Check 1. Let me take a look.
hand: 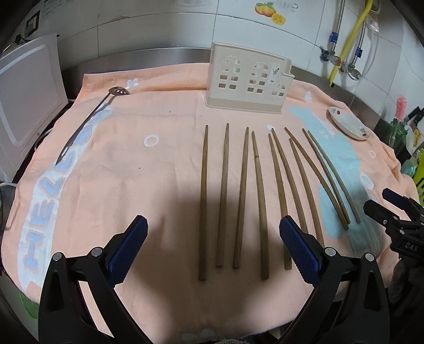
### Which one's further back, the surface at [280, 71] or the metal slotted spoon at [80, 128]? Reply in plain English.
The surface at [280, 71] lies farther out.

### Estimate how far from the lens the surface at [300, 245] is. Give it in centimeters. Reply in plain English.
Close to 7.4 centimeters.

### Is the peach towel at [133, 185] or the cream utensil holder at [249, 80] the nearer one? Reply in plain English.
The peach towel is in front.

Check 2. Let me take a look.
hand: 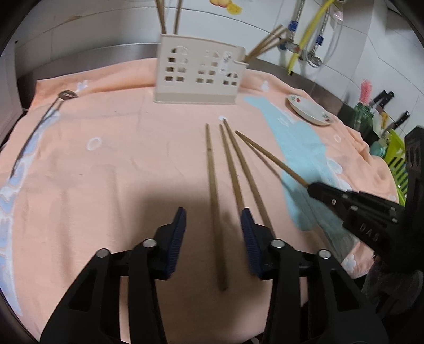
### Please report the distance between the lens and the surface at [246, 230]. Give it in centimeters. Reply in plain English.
Estimated at 9.7 centimeters.

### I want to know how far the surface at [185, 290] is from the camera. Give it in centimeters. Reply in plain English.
I'd say 10.6 centimeters.

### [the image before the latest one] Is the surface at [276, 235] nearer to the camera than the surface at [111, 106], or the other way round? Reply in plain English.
The surface at [276, 235], it seems.

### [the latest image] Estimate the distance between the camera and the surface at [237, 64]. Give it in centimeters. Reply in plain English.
Depth: 28.8 centimeters.

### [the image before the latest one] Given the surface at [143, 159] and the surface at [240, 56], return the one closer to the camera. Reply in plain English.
The surface at [143, 159] sits closer.

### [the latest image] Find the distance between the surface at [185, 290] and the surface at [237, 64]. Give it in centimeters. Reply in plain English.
Approximately 37.6 centimeters.

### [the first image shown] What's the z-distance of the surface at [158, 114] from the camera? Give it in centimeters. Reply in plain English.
Maybe 29.0 centimeters.

